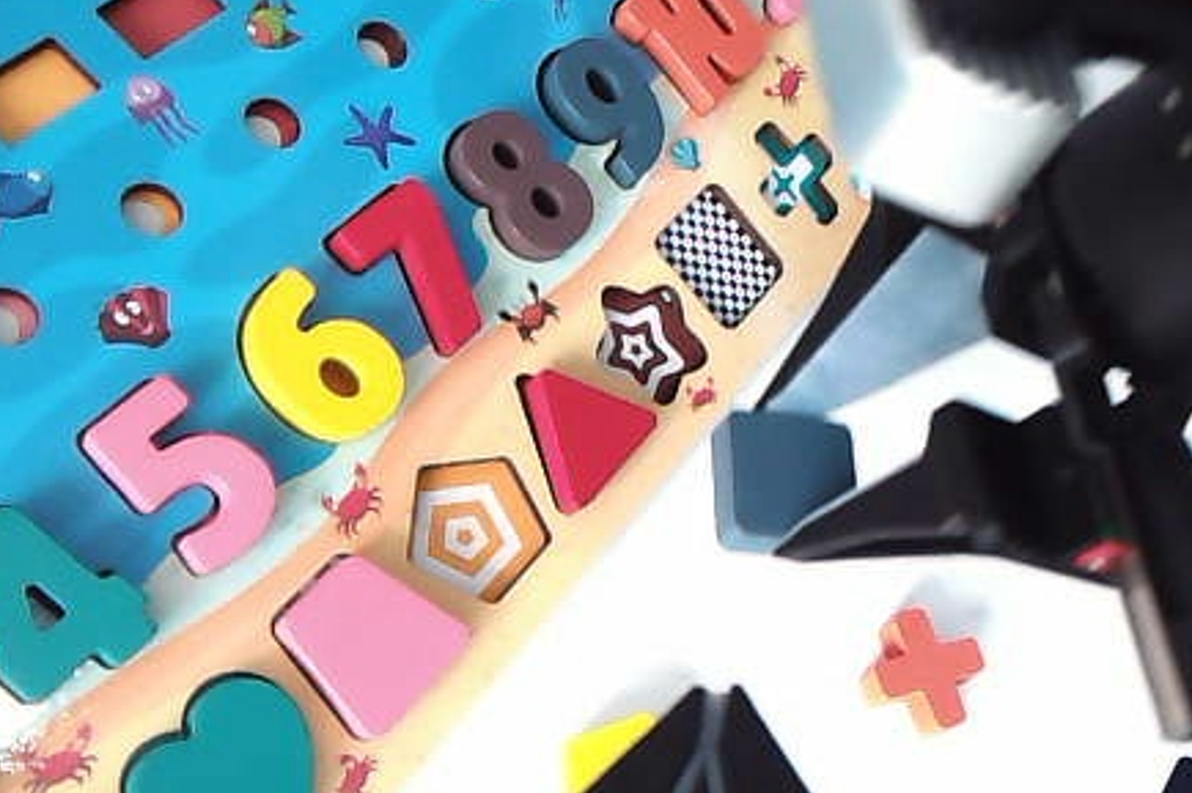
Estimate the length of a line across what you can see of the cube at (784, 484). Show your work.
Physical size ≈ 2.6 cm
Opposite edges: (784, 412), (784, 541)
Size in pixels = 541 − 412 = 129 px
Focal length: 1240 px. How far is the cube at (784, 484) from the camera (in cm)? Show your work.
Depth = focal length × physical size ÷ size in pixels = 1240 × 2.6 ÷ 129 = 25.0 cm
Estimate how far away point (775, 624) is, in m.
0.349
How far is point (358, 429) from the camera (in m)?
0.291
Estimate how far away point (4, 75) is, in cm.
26.9
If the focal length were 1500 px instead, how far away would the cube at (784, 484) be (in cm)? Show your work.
Depth = focal length × physical size ÷ size in pixels = 1500 × 2.6 ÷ 129 = 30.2 cm
